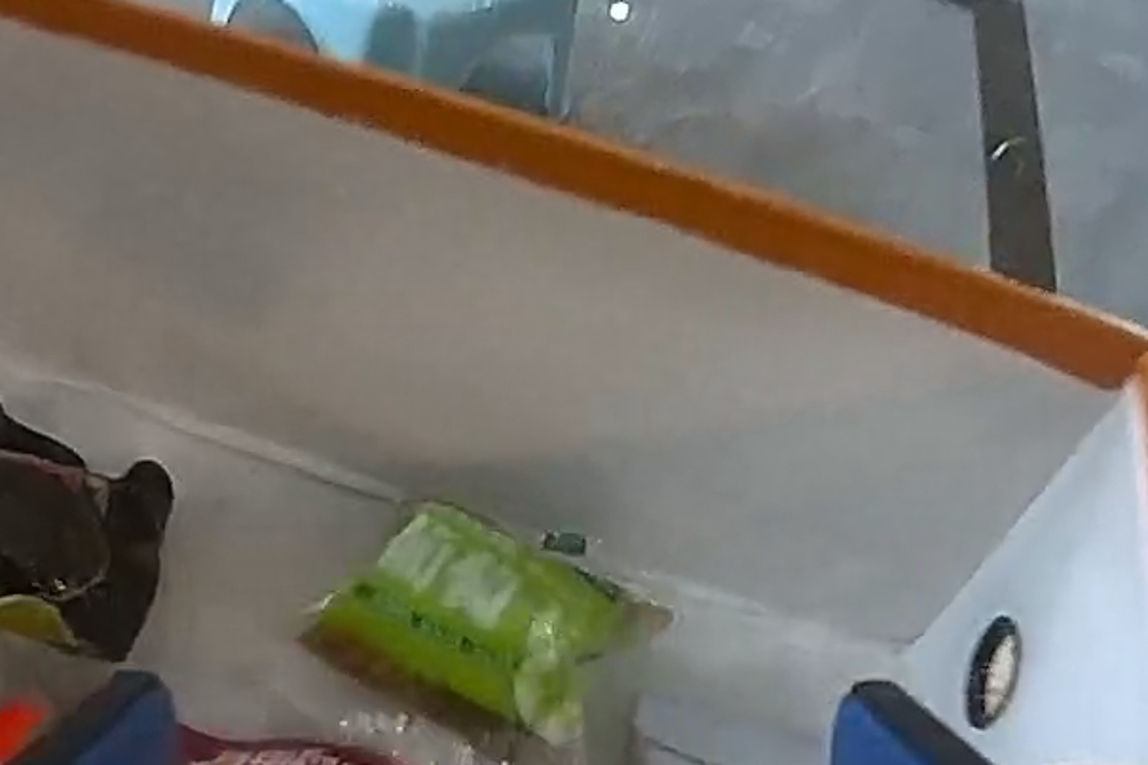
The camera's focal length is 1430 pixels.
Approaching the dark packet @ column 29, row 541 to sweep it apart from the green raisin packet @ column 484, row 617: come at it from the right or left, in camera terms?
right
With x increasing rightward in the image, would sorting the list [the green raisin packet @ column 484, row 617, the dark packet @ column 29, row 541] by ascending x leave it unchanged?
no
